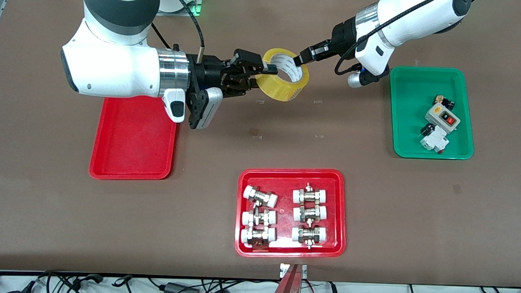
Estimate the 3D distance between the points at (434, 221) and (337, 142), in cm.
39.3
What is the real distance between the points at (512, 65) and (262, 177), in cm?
100.1
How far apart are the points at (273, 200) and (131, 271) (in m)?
0.473
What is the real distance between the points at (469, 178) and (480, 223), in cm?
14.3
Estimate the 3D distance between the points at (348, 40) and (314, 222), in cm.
59.8
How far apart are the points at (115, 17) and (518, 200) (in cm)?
118.9
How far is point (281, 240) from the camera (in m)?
0.992
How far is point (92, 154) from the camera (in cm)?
106.6
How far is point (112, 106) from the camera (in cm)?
113.9
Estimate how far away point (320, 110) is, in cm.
114.2
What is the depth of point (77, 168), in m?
1.071
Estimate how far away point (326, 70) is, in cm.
118.9
